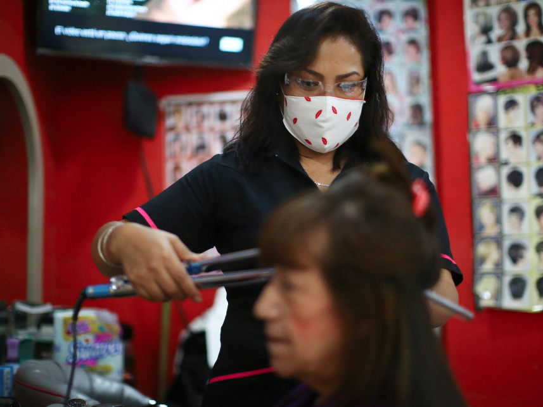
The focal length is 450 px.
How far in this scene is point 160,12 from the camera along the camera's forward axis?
2.57 m

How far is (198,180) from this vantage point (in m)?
1.02

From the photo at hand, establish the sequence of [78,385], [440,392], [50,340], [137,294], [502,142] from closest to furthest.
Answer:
[440,392]
[137,294]
[78,385]
[50,340]
[502,142]

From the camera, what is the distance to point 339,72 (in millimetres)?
1026

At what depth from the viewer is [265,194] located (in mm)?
1014

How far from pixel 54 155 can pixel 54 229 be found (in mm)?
460

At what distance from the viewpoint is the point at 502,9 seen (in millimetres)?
2354

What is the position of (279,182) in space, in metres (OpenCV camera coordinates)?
(0.02, -0.05, 1.03)

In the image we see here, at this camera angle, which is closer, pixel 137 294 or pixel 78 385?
pixel 137 294

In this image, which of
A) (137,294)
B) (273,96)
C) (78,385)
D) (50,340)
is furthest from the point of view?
(50,340)

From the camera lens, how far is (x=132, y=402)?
178cm

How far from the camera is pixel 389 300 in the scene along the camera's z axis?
1.79 feet

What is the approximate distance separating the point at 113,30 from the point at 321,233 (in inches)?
93.0

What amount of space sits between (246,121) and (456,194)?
163cm

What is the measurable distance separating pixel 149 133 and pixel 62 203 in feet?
2.31

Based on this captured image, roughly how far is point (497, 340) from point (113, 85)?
265 centimetres

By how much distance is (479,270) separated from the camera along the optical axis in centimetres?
234

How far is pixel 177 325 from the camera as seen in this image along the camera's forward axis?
109 inches

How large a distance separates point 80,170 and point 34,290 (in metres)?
0.78

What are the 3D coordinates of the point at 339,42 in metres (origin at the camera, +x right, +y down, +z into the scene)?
(0.16, -0.37, 1.03)

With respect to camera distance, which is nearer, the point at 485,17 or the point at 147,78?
the point at 485,17

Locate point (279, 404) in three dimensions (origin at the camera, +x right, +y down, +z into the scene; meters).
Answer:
(0.01, 0.37, 0.82)

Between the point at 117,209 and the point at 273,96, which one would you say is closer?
the point at 273,96
